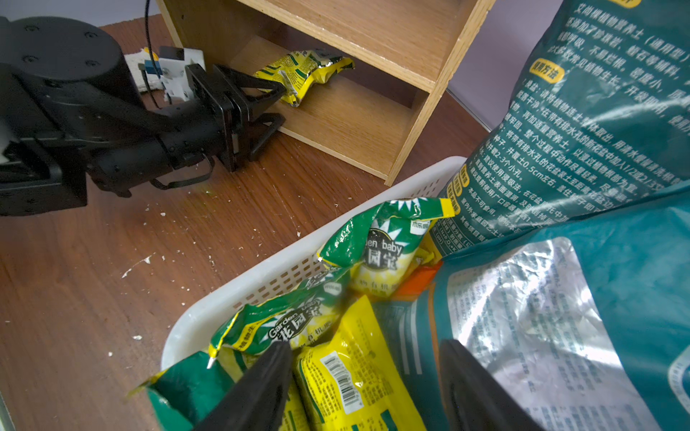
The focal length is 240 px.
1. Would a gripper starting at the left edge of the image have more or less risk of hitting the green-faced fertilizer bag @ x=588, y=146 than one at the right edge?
less
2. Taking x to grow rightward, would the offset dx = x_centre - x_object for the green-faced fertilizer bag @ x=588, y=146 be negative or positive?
negative
